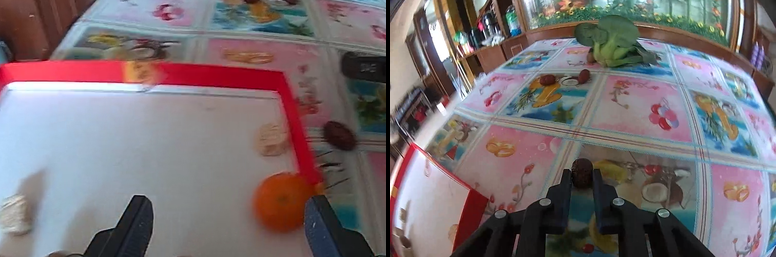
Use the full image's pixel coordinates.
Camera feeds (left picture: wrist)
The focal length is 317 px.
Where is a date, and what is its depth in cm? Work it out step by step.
Pixel: (340, 134)
Opposite edges: (324, 123), (354, 149)
Size in pixels = √((354 − 324)² + (149 − 123)²) = 40 px
Actual size ≈ 3.1 cm
Distance = focal length × actual size ÷ size in pixels = 317 × 3.1 ÷ 40 = 24.6 cm
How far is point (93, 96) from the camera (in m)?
0.25
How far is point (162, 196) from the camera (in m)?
0.20
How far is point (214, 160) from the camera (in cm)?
22.2
